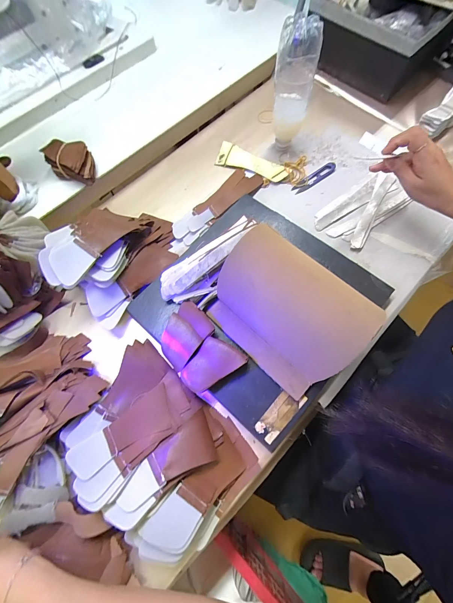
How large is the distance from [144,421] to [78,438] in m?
0.091

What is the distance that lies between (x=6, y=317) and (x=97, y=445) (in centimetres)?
23.8

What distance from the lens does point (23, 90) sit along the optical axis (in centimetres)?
54.5

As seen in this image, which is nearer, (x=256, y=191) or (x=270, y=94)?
(x=256, y=191)

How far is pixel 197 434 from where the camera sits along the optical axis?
0.359 m

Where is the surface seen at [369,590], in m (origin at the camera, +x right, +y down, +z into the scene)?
(0.411, 0.833, 0.784)

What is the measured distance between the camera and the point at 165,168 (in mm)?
548

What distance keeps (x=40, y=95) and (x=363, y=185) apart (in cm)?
66.5

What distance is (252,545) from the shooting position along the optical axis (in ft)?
2.067

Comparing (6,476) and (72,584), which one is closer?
(72,584)

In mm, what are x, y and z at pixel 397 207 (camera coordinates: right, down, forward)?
(315, -173, 500)

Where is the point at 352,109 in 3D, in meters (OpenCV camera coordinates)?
(0.283, -0.431, 0.611)

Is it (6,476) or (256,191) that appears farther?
(256,191)

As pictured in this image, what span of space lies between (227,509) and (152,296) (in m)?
0.322

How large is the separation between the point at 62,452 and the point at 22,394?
0.099 meters

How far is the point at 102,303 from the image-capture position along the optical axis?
424mm

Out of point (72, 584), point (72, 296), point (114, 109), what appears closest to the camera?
point (72, 584)

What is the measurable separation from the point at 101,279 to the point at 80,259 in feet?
0.129

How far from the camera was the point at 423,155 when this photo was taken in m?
0.375

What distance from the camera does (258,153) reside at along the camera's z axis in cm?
56.4

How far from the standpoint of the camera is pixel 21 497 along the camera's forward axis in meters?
0.350

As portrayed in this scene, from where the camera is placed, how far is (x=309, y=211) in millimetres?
509

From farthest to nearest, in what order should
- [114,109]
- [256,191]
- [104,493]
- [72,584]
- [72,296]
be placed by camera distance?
[114,109], [256,191], [72,296], [104,493], [72,584]
